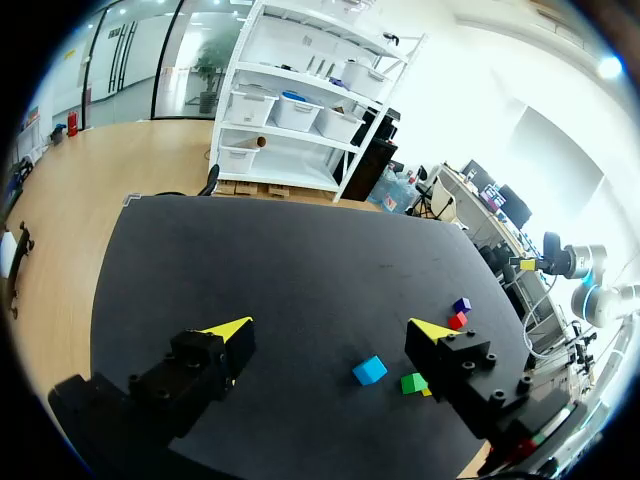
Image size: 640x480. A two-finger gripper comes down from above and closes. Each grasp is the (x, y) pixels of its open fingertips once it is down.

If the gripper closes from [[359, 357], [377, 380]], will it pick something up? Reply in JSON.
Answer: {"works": true}

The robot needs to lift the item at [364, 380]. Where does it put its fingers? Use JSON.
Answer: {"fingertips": [[360, 355], [364, 389]]}

